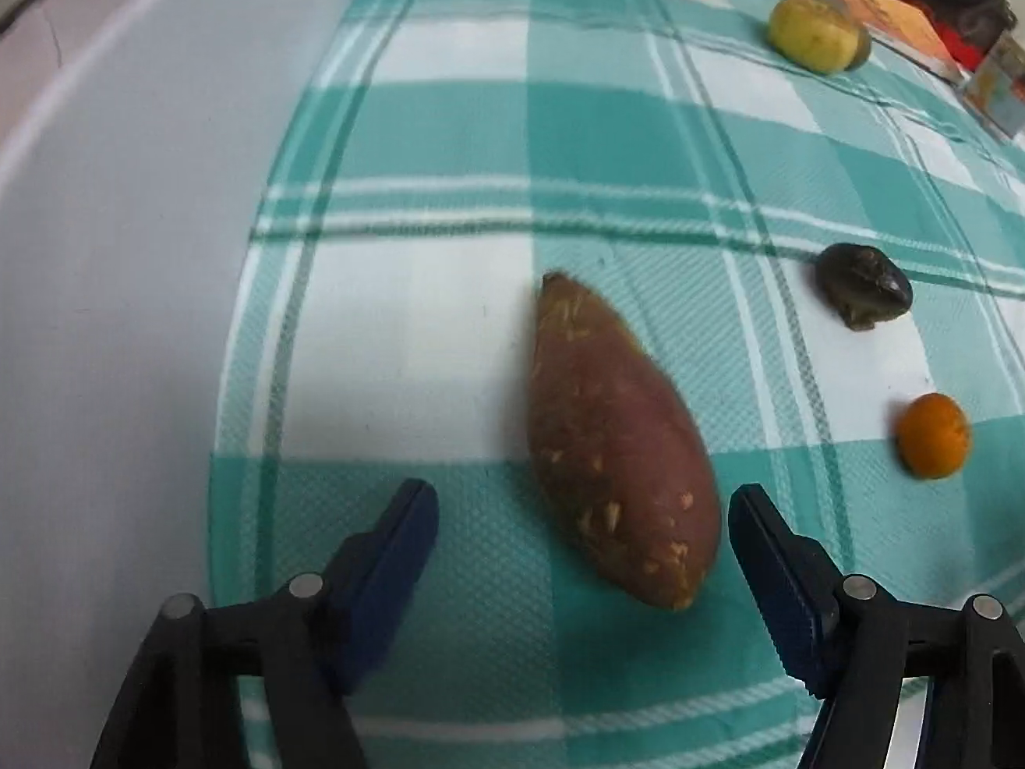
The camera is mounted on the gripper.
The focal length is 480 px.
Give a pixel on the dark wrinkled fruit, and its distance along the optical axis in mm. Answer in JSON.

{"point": [862, 284], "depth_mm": 156}

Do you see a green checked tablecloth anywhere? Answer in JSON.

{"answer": true}

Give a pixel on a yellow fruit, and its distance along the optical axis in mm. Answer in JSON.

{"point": [814, 33], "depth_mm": 245}

